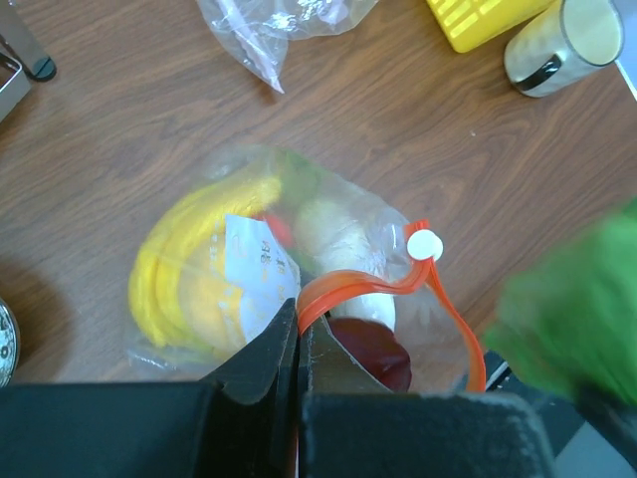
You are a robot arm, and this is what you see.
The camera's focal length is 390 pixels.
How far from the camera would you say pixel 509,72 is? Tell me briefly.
The camera sees pixel 509,72 at a depth of 18.2 in.
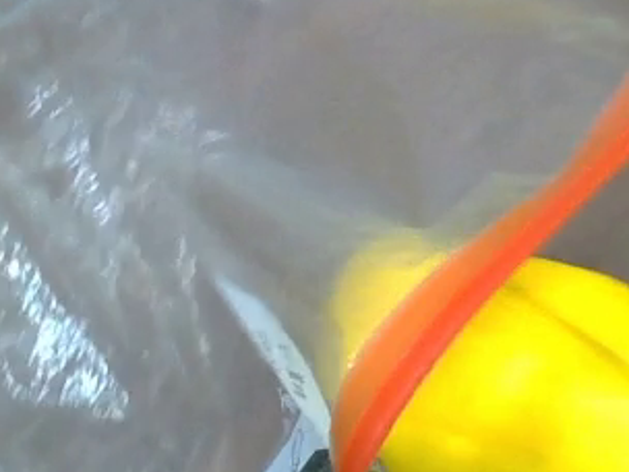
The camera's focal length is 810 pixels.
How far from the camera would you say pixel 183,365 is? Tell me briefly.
The camera sees pixel 183,365 at a depth of 12.7 in.
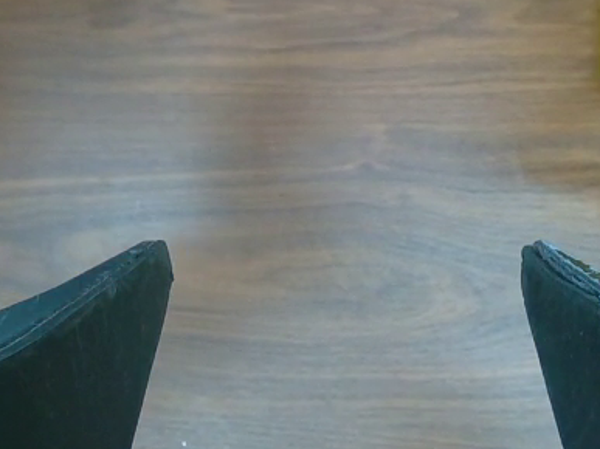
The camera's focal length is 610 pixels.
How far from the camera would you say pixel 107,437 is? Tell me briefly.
The camera sees pixel 107,437 at a depth of 4.7 in.
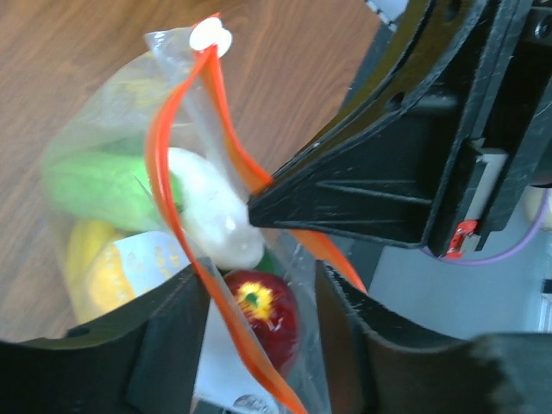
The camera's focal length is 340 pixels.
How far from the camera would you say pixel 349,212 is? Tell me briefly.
The camera sees pixel 349,212 at a depth of 6.0 in.
